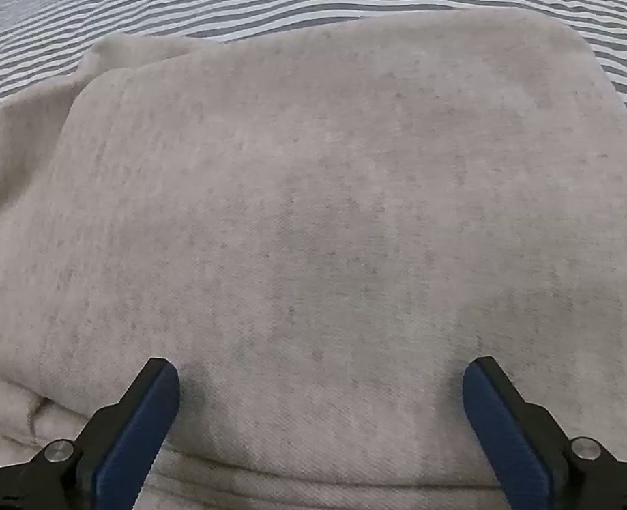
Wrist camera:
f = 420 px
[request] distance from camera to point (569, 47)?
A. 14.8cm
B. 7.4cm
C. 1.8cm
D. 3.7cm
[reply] A. 14.8cm
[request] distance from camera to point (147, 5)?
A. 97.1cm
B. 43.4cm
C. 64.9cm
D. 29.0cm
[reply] D. 29.0cm
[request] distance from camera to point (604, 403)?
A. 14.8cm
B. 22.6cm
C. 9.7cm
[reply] C. 9.7cm
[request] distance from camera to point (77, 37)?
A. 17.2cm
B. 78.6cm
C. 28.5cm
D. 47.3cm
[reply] C. 28.5cm
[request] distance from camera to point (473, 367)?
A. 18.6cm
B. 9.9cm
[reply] B. 9.9cm
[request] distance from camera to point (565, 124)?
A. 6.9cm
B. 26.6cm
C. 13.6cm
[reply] C. 13.6cm
